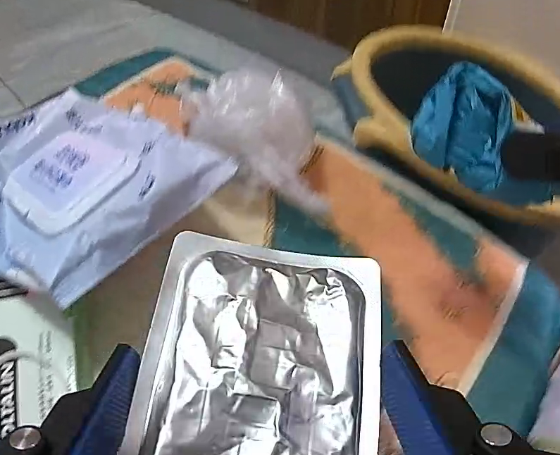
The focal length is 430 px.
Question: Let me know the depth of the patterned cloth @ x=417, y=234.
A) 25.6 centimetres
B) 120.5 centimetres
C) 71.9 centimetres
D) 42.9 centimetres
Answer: A) 25.6 centimetres

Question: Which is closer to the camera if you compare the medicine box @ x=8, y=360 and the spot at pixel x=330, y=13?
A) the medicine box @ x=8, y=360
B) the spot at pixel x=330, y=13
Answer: A) the medicine box @ x=8, y=360

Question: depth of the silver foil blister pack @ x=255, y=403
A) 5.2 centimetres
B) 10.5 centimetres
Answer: B) 10.5 centimetres

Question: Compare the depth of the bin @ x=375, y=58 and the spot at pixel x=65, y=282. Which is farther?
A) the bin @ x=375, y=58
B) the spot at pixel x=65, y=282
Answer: A) the bin @ x=375, y=58

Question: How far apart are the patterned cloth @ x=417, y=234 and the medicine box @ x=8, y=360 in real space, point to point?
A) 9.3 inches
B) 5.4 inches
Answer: A) 9.3 inches

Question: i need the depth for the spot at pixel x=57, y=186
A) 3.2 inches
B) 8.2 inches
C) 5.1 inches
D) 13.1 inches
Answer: B) 8.2 inches

